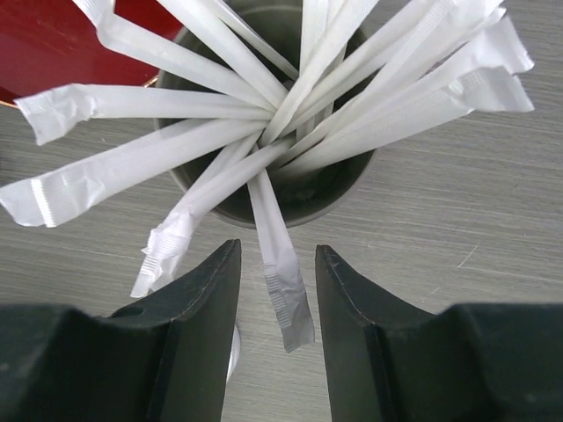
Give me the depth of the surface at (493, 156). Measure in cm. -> roughly 29.6 cm
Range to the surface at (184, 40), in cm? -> roughly 15.0 cm
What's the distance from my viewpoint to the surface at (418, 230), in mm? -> roughly 304 mm
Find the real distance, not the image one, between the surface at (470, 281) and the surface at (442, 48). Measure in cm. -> roughly 26.2 cm
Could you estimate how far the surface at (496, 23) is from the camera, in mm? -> roughly 89 mm
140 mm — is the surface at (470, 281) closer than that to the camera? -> no
